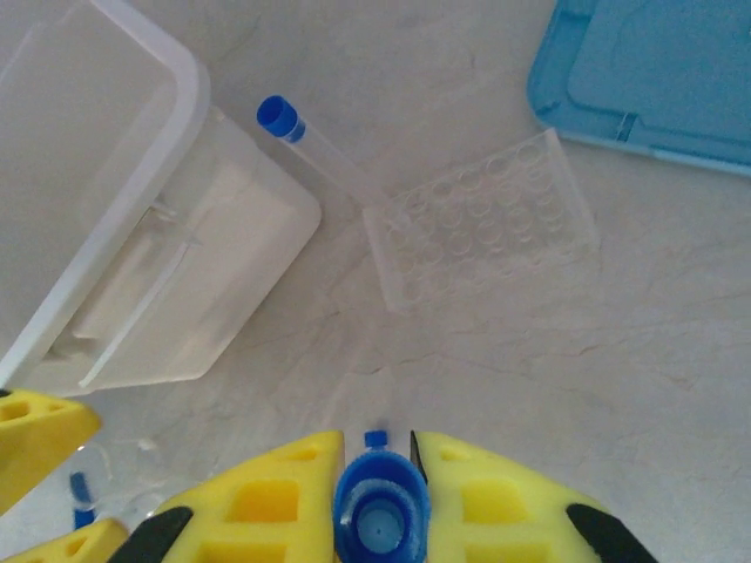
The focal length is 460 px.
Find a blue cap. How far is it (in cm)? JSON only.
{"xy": [277, 116], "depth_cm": 19.7}
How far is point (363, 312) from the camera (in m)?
0.343
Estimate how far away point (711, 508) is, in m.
0.239
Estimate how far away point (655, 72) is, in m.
0.287
